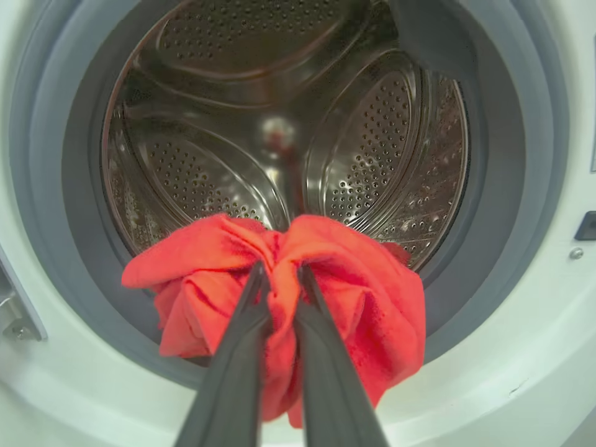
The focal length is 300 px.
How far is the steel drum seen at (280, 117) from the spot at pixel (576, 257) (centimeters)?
approx. 41.2 cm
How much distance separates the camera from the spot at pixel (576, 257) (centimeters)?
approx. 21.5 cm
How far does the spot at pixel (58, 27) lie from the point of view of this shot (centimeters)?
approx. 12.8 cm
